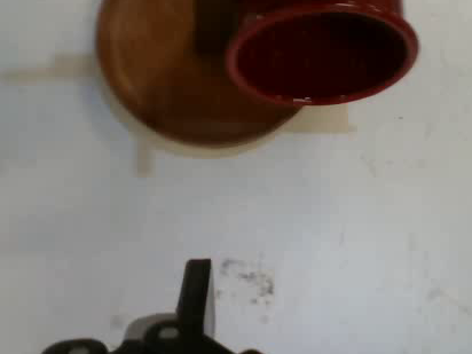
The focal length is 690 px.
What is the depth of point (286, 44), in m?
0.411
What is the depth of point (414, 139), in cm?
44.5
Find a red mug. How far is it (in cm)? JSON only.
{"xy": [323, 38], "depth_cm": 41.5}
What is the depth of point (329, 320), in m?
0.412
